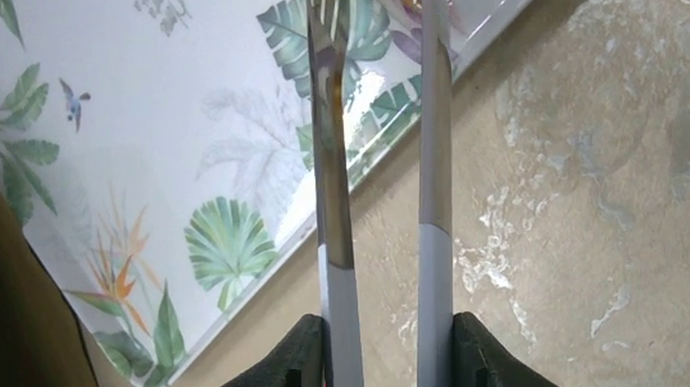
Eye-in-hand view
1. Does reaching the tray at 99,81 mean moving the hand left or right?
Pretty sure it's left.
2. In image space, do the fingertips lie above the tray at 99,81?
No.
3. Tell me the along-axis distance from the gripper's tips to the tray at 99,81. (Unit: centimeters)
The tray at 99,81 is 21.1 centimeters ahead.
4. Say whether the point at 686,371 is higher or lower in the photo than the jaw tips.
In the photo, the point at 686,371 appears lower than the jaw tips.
